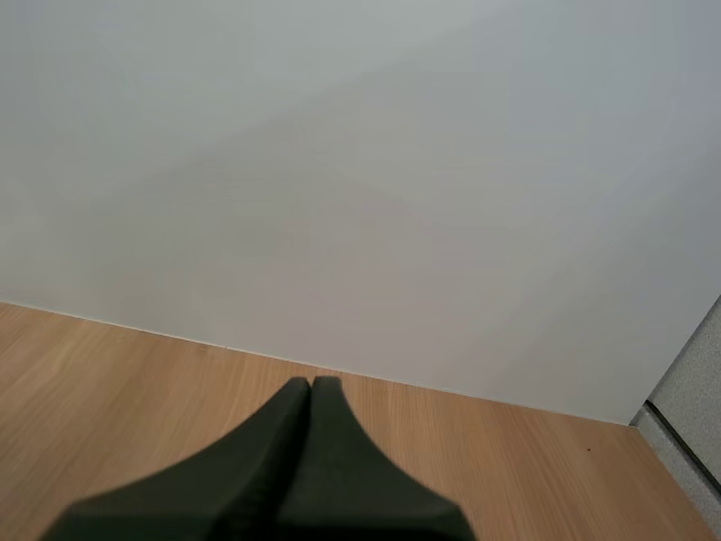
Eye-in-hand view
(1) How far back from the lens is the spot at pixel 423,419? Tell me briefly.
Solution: Maybe 479 millimetres.
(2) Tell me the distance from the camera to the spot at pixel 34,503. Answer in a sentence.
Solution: It's about 308 millimetres away.
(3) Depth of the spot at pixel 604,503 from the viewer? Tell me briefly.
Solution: Somewhere near 436 millimetres.
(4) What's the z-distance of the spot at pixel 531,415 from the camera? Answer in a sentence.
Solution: The camera is 532 millimetres from the spot at pixel 531,415.
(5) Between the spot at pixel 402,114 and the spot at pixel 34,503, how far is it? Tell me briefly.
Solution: ~411 millimetres
